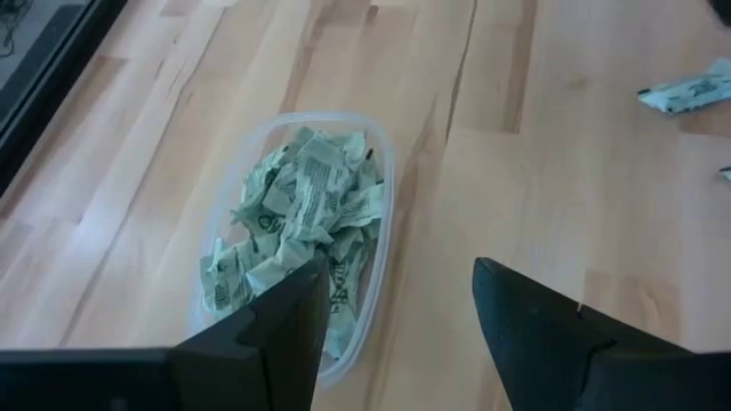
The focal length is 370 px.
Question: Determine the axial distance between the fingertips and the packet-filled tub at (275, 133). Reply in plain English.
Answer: The remaining forward travel before the fingers are even with the packet-filled tub at (275, 133) is 0.182 m.

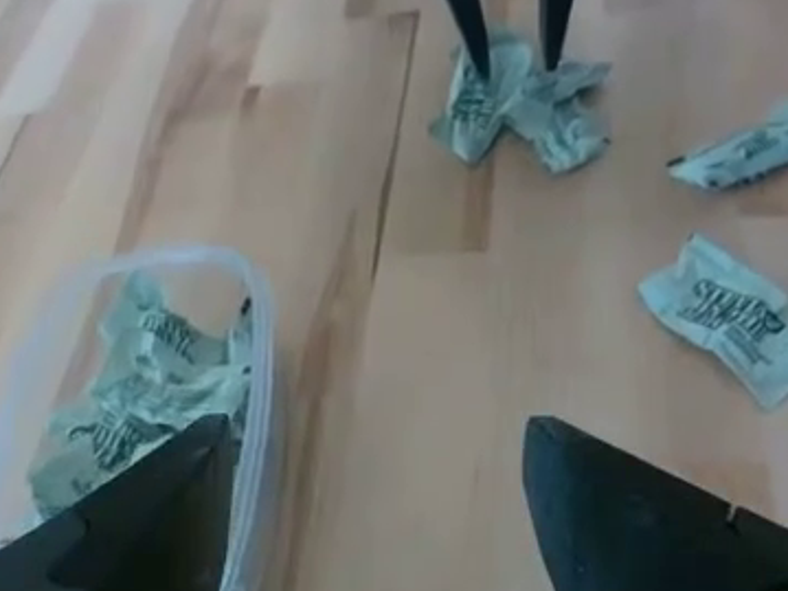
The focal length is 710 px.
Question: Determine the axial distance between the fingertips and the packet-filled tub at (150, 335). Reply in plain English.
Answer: The remaining forward travel before the fingers are even with the packet-filled tub at (150, 335) is 0.132 m.

